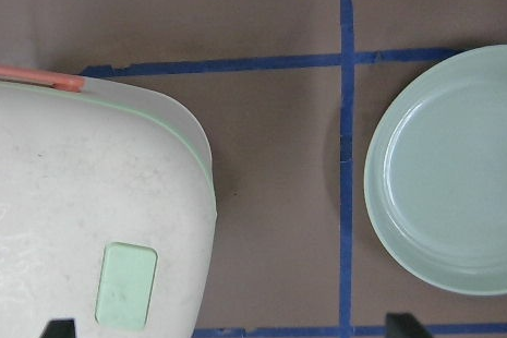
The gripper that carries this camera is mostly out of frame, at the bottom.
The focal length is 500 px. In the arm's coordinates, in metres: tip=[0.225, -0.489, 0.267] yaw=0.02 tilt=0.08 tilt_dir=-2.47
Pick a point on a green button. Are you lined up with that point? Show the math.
Green button: pixel (128, 264)
Spot straight below the gripper: (226, 166)
Offset right in the picture ≈ -0.049 m
Offset up in the picture ≈ -0.013 m
Picture right, in the arm's axes = (cos(yaw), sin(yaw)) = (cos(0.02), sin(0.02)) = (1.000, 0.020)
Picture up, in the arm's axes = (-sin(yaw), cos(yaw)) = (-0.020, 1.000)
Move = offset right × picture right + offset up × picture up = -0.049 × (1.000, 0.020) + (-0.013) × (-0.020, 1.000) = (-0.049, -0.014) m
New position = tip + move = (0.225, -0.489) + (-0.049, -0.014) = (0.176, -0.503) m
Distance to move = √((-0.049)² + (-0.014)²) = 0.051 m
Lined up (within 0.02 m)? 0.051 ≥ 0.02, so no
